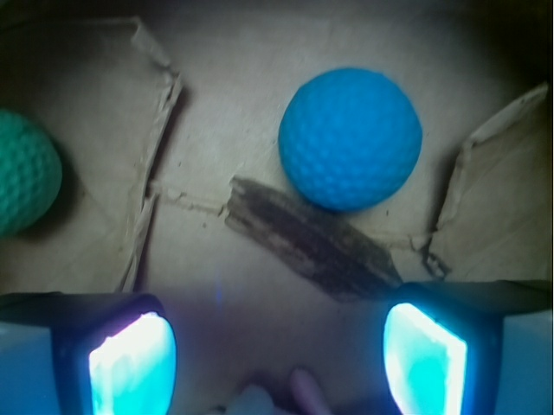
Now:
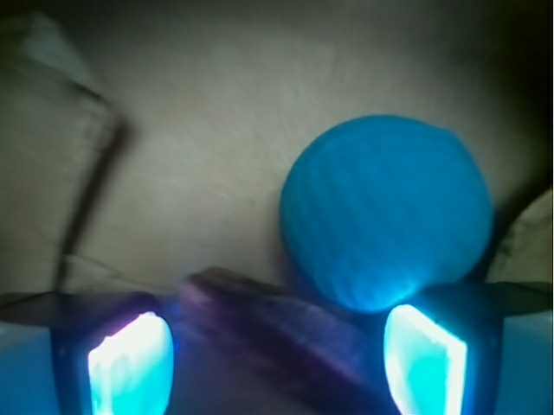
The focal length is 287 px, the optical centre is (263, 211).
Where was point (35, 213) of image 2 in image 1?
[129, 154]
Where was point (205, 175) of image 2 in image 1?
[239, 123]
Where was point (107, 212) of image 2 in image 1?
[175, 152]
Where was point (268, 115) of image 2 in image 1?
[282, 77]
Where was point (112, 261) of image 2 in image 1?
[180, 184]
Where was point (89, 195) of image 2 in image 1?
[162, 141]
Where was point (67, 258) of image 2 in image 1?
[150, 183]
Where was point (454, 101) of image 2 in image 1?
[429, 55]
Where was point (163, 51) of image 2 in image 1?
[205, 36]
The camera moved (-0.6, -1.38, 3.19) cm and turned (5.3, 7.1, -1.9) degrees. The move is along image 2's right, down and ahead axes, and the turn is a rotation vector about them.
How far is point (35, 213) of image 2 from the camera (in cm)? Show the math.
In image 1: (129, 154)
Lens distortion: too large to triangulate
Estimated depth ≈ 6.5 cm
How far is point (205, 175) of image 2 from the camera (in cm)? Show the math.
In image 1: (239, 123)
Lens distortion: small
With the camera's turn undone = (239, 123) rotated by (-5.3, -7.1, 1.9) degrees = (206, 149)
Shift in y = 149 - 175 = -26 px
Pixels from centre = 149 - 211 = -62 px
Depth = (focal length × move down - pixels from centre × move ahead) / shift = (287 × (-1.38) - (-62) × 3.19) / (-26) = (-396.06 - (-197.78)) / (-26) = -198.28 / (-26) = 7.6 cm
